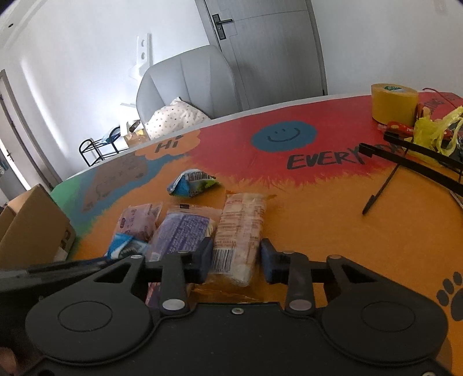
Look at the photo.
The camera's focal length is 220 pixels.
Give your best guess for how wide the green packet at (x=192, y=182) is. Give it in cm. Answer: From the image, the width of the green packet at (x=192, y=182) is estimated at 2.9 cm.
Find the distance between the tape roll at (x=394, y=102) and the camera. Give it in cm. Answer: The tape roll at (x=394, y=102) lies at roughly 22.2 cm from the camera.
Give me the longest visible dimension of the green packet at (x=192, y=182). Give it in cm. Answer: Judging from the image, the green packet at (x=192, y=182) is about 4.6 cm long.
